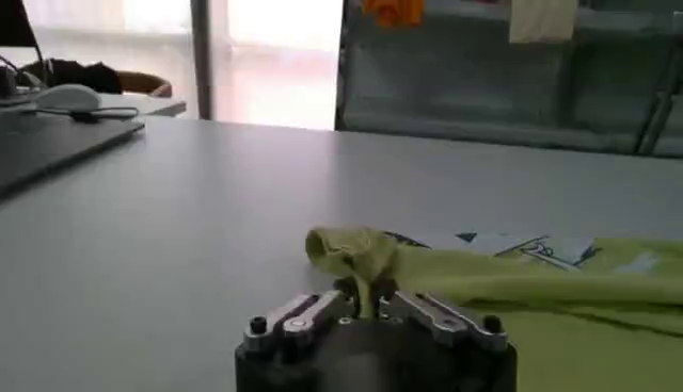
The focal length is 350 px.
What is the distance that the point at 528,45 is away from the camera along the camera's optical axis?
1411 mm

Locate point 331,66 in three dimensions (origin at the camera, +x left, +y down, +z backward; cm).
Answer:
(5.2, -61.9, -162.5)

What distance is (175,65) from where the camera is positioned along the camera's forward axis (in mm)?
1731

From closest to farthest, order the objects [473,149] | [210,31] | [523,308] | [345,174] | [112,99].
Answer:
[523,308], [345,174], [473,149], [112,99], [210,31]

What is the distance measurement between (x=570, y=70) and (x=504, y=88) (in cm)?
25.6

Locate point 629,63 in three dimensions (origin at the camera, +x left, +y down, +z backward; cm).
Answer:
(-102.4, -49.0, -124.9)

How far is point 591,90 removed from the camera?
132.4 centimetres

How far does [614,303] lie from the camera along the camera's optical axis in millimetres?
225

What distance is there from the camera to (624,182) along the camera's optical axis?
1.633 ft

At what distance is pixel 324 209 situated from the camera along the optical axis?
336 mm

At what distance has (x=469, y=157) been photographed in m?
0.559

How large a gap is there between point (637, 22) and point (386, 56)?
0.810 m

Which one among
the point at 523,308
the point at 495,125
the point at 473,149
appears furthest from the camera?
the point at 495,125

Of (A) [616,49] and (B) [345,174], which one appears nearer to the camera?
(B) [345,174]

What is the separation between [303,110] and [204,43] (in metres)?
0.560

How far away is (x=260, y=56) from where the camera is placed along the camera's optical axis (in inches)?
65.47

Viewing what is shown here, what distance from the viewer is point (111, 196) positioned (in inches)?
12.82

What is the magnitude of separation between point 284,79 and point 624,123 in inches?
54.12

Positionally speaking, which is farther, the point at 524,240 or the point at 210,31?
the point at 210,31

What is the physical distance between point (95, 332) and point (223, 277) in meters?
0.072

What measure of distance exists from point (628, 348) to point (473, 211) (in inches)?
7.08

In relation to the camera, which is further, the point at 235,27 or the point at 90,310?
the point at 235,27

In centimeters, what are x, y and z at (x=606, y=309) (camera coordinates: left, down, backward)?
(-16.7, 6.9, -22.1)
